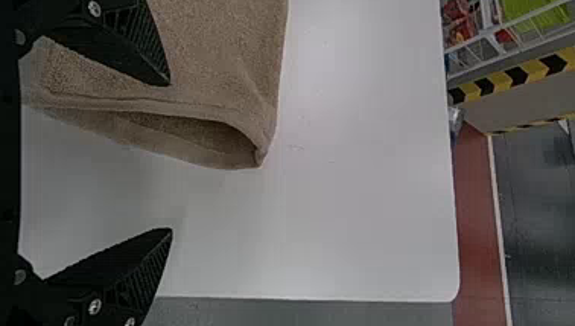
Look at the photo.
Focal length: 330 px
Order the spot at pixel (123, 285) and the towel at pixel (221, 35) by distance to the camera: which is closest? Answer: Pretty sure it's the spot at pixel (123, 285).
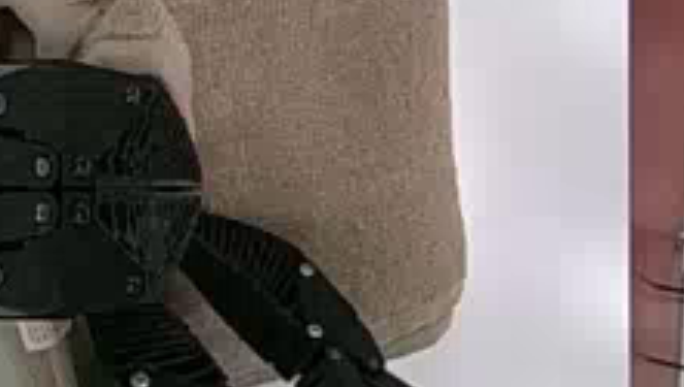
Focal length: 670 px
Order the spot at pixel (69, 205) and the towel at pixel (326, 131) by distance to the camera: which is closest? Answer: Pretty sure it's the spot at pixel (69, 205).
